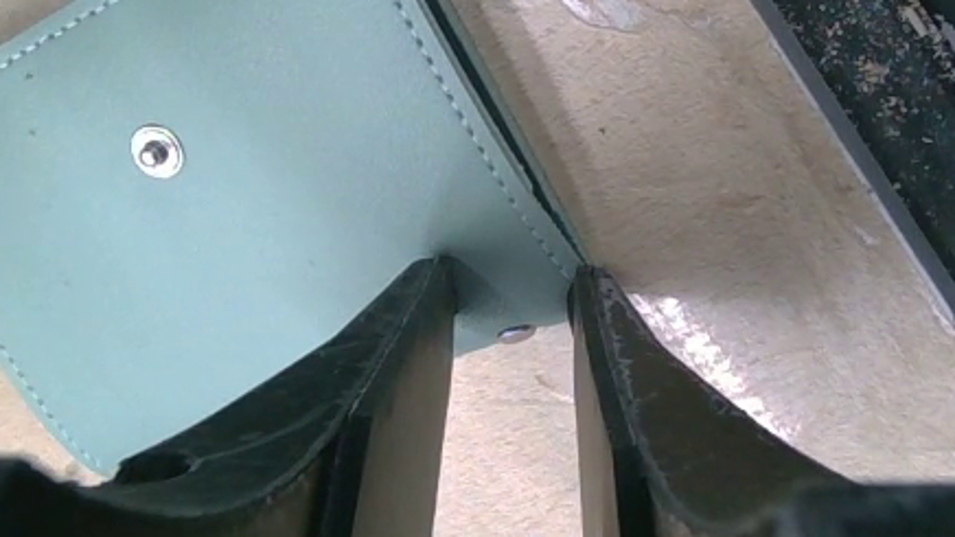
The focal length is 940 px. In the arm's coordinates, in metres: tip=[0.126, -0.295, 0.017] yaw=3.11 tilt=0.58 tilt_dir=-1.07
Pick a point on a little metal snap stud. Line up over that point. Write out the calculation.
Little metal snap stud: at (156, 150)
Where the gripper would land: (513, 282)
Gap right in the image ~ -0.057 m
Gap up in the image ~ 0.019 m
Image right, in the arm's axes = (cos(yaw), sin(yaw)) = (cos(3.11), sin(3.11)) = (-1.000, 0.032)
Image up, in the arm's axes = (-sin(yaw), cos(yaw)) = (-0.032, -1.000)
Move = gap right * image right + gap up * image up = -0.057 * (-1.000, 0.032) + 0.019 * (-0.032, -1.000) = (0.056, -0.021) m
Goal = tip + move = (0.126, -0.295) + (0.056, -0.021) = (0.182, -0.316) m
Length of the move = sqrt(0.056**2 + (-0.021)**2) = 0.060 m
Lined up already (within 0.02 m)? 0.060 >= 0.02, so no
